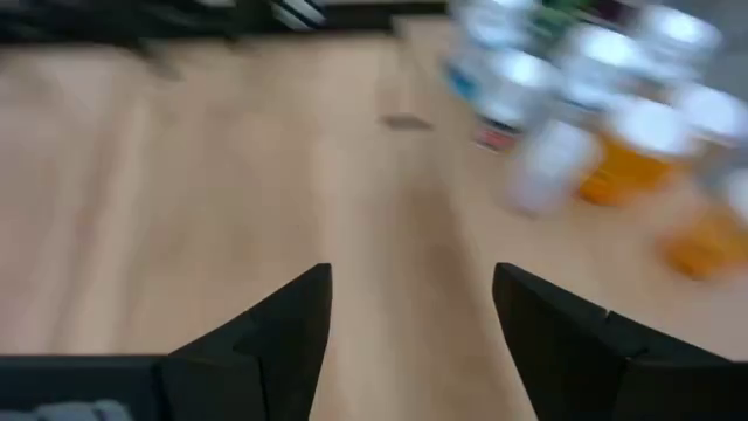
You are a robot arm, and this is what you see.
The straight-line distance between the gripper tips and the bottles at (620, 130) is 12 inches.
